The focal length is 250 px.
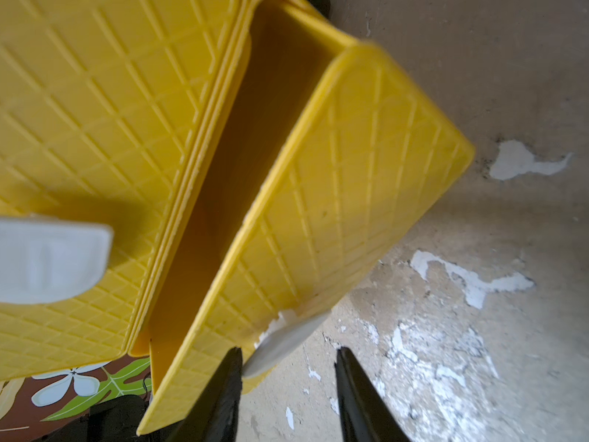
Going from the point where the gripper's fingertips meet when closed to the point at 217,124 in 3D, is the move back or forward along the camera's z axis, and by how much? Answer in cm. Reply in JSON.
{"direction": "back", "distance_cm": 1.8}

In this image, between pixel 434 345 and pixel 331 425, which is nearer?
pixel 434 345

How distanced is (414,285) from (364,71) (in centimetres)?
15.7

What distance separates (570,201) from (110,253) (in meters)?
0.204

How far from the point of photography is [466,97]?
160 mm

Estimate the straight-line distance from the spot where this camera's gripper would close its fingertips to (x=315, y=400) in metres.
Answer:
0.169

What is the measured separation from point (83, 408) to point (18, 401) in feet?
0.404

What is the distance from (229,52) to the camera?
65 millimetres

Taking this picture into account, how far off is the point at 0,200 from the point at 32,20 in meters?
0.046

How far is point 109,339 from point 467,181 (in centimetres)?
22.1

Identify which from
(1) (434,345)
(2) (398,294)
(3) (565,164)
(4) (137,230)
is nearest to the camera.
(4) (137,230)

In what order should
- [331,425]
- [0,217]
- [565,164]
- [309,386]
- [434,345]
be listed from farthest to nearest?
[309,386] → [331,425] → [434,345] → [565,164] → [0,217]

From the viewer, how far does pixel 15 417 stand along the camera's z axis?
0.500 meters

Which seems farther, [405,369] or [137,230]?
[405,369]

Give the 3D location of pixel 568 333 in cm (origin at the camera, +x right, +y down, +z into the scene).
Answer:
(12.6, 4.8, 11.8)

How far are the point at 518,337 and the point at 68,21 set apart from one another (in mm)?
203

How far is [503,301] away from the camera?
0.136m

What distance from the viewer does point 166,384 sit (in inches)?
3.77

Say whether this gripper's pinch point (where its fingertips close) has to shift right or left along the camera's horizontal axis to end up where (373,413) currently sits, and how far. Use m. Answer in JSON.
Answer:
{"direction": "right", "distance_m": 0.022}

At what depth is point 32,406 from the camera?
1.686 ft

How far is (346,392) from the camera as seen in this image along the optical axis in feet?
0.263

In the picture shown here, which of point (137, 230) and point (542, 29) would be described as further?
point (542, 29)

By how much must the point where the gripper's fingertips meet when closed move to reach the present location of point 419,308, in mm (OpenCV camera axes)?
(85, 4, 73)

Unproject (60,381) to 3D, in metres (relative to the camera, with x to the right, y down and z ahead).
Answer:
(-0.521, 0.330, 0.534)

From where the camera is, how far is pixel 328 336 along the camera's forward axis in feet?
0.736

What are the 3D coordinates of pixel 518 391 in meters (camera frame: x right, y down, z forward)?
(0.112, 0.080, 0.128)

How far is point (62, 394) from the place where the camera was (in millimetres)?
541
